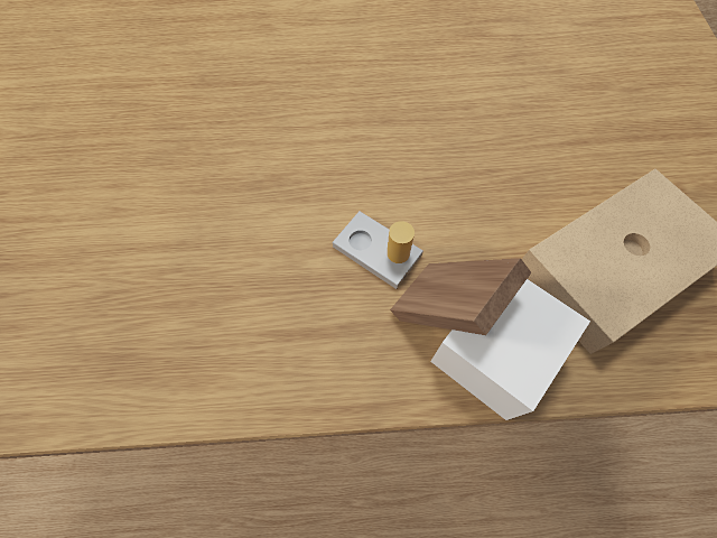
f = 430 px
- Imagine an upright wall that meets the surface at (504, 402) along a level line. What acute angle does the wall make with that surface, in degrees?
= 0
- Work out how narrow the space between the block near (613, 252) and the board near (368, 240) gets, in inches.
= 3.6
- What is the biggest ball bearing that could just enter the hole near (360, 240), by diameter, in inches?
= 0.9
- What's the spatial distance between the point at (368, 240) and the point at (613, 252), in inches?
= 8.9
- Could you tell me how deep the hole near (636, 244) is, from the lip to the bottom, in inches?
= 0.5
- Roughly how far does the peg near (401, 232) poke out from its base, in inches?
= 1.6
